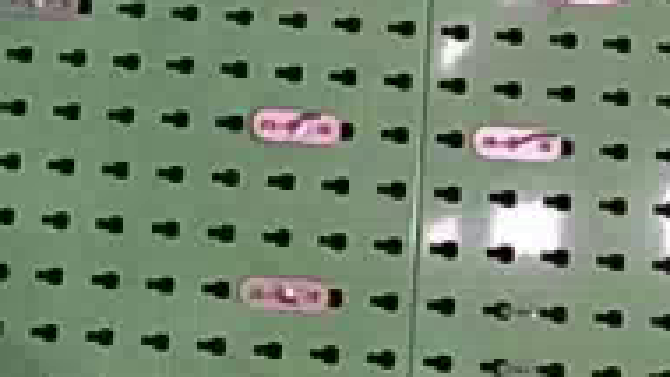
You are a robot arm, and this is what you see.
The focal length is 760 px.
Along the viewing direction, how far away is point (79,276)?
Answer:
26.3 inches
Checking: how far is point (576,12) from my camera right now?
Answer:
28.2 inches
Depth estimate for point (174,170), please.
Answer:
27.7 inches
From where this photo was taken, how far away is point (111,304)?
Answer:
26.4 inches
depth of point (61,361)
Answer:
26.1 inches
Compute the depth of point (1,86) in camera coordinates.
Answer:
26.6 inches
Point (135,160) is how far from the camera?
Answer:
26.7 inches
Estimate the distance that separates point (79,276) and point (111,304).
Answer:
1.5 inches
